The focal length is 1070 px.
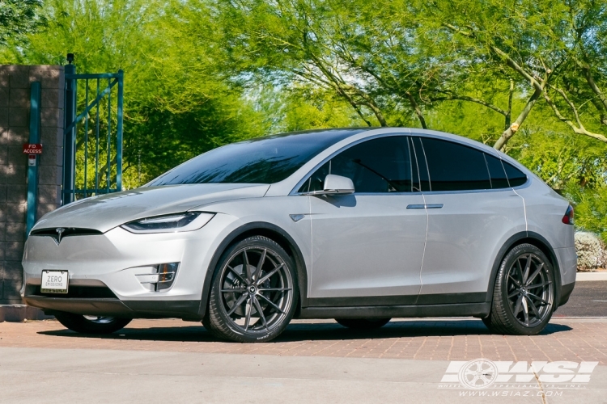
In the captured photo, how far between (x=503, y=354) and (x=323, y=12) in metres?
20.0

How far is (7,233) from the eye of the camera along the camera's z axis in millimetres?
11711

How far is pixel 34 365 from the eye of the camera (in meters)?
6.34

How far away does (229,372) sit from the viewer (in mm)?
6078

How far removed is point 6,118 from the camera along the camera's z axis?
1177cm

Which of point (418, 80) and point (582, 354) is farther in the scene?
point (418, 80)

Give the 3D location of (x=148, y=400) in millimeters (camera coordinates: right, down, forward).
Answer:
(-739, 947, 5098)

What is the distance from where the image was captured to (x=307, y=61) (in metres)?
27.6

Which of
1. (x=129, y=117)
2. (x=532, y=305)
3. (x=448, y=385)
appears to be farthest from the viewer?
(x=129, y=117)

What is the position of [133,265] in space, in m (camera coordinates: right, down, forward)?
(-1.21, 0.45, 7.57)

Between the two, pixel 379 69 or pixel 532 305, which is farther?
pixel 379 69

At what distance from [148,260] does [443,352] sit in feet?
7.17

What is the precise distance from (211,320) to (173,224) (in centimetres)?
75

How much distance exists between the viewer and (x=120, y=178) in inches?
479

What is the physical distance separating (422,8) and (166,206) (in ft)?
59.4

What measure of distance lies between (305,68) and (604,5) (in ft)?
25.9

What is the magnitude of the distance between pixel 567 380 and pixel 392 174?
329 centimetres

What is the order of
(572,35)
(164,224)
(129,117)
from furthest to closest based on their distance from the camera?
(129,117) → (572,35) → (164,224)

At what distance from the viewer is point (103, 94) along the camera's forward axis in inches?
482

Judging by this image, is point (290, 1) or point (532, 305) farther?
point (290, 1)

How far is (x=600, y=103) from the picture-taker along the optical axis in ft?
89.8

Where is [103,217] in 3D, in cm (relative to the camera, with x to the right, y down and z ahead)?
(-146, 11, 777)

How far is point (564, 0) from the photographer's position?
24219 mm
